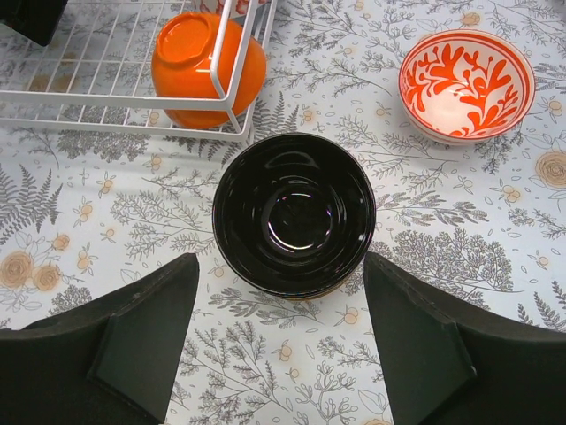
Query: Of the red-patterned white bowl at (466, 81) and the dish rack at (87, 81), which do my fingertips lie closer to?
Result: The red-patterned white bowl.
